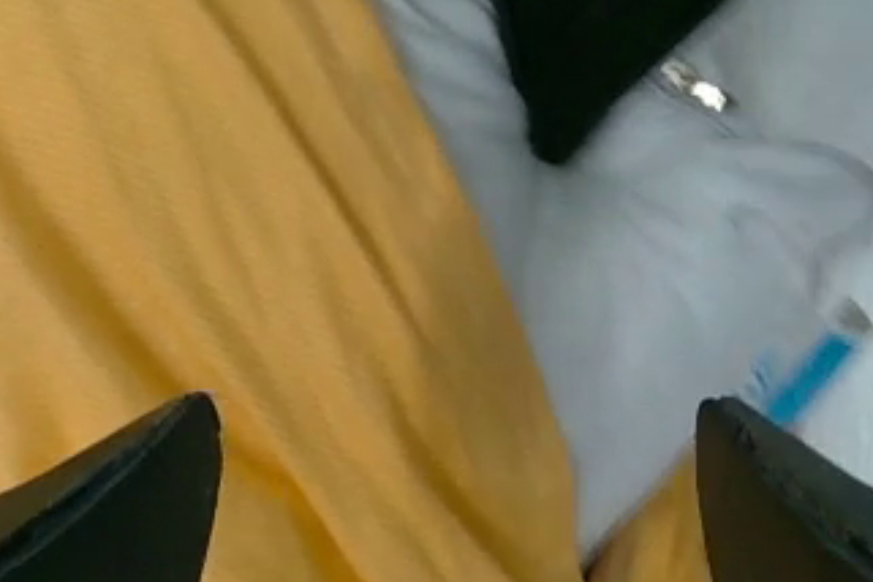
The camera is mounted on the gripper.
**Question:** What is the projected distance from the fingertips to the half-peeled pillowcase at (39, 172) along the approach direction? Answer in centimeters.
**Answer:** 10.8 cm

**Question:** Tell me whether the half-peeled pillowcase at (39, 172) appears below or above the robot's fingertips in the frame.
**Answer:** Above

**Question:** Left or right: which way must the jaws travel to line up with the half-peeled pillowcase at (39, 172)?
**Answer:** Left

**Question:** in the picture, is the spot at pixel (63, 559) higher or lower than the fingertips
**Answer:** Lower

